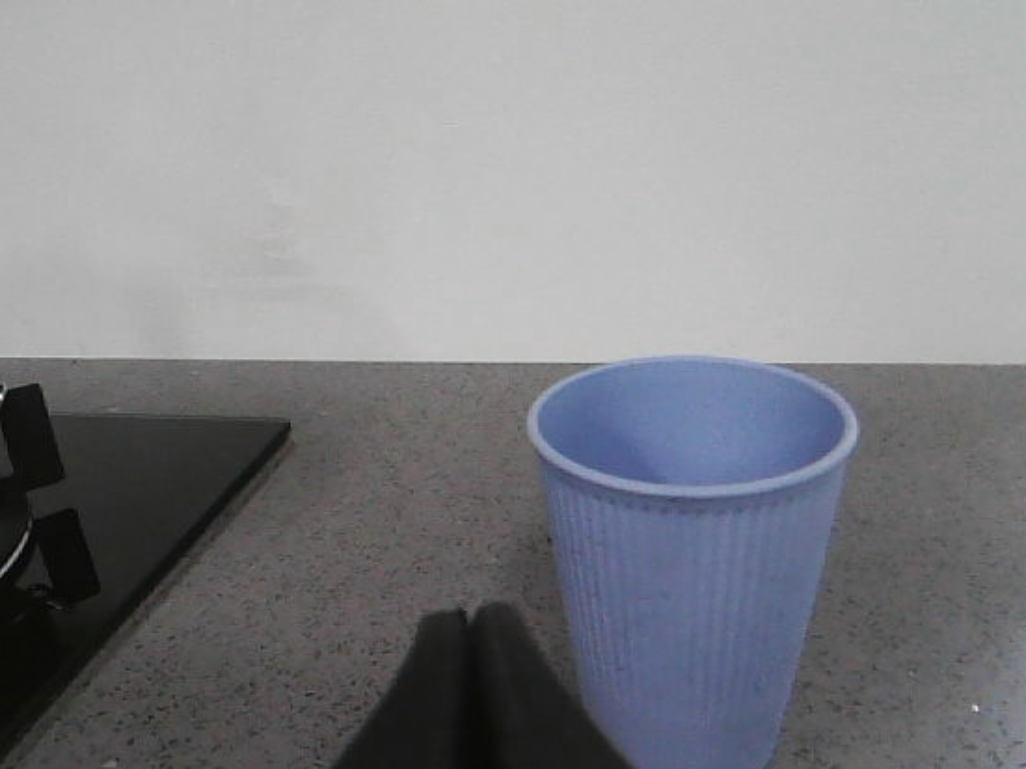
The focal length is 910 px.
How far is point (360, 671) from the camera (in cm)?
32.0
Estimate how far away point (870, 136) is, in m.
0.47
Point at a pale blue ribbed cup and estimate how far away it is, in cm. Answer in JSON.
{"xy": [693, 470], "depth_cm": 28.1}
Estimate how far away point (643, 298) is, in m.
0.53
